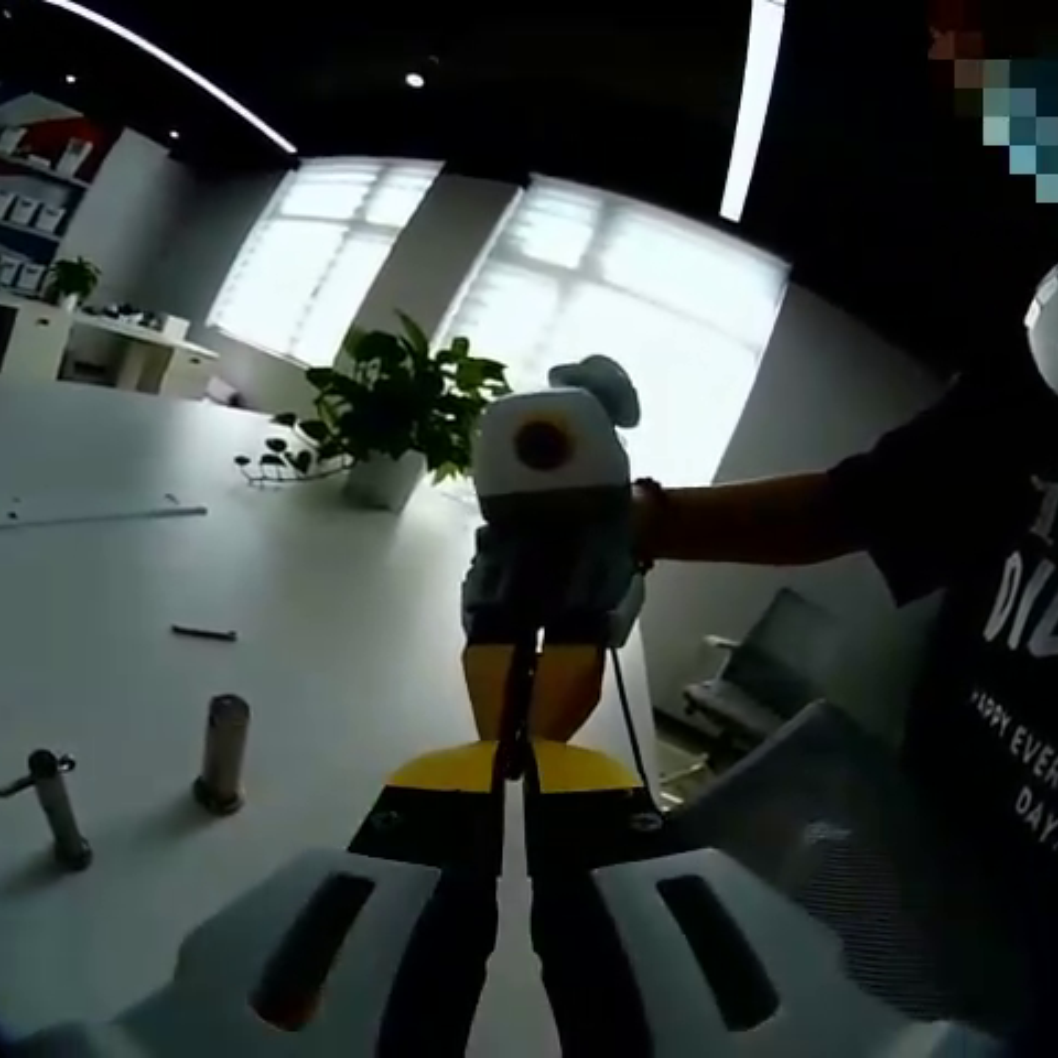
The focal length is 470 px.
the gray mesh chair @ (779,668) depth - 83.7 inches
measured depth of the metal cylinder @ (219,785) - 6.6 inches
